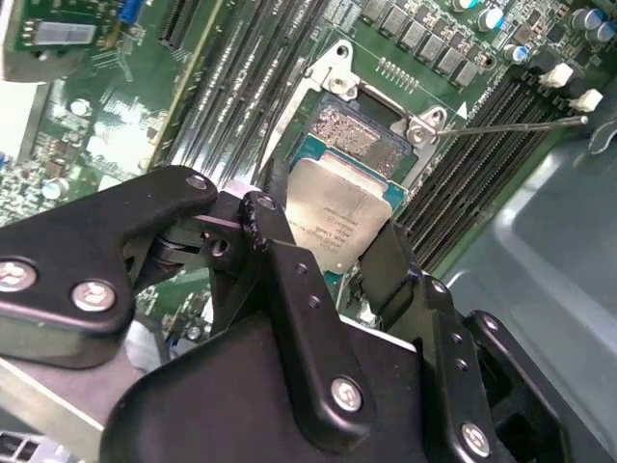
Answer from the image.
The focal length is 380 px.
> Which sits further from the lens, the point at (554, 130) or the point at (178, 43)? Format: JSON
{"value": "point at (554, 130)"}
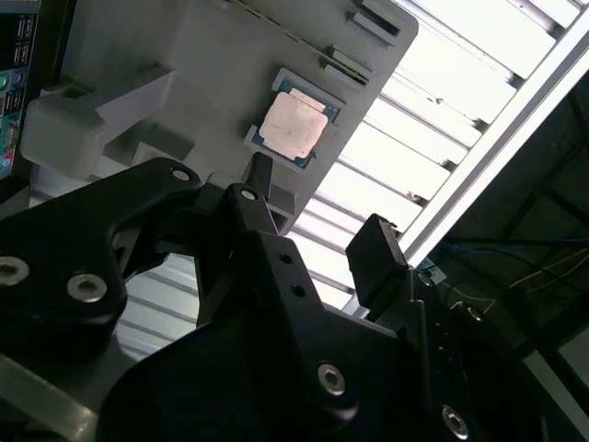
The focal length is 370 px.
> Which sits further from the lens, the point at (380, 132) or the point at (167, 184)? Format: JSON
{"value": "point at (380, 132)"}
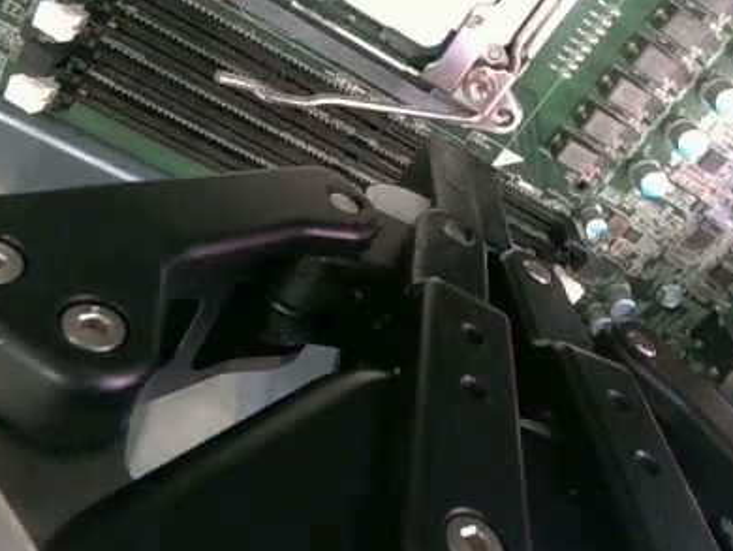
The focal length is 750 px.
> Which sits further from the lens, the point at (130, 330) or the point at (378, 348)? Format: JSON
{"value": "point at (378, 348)"}
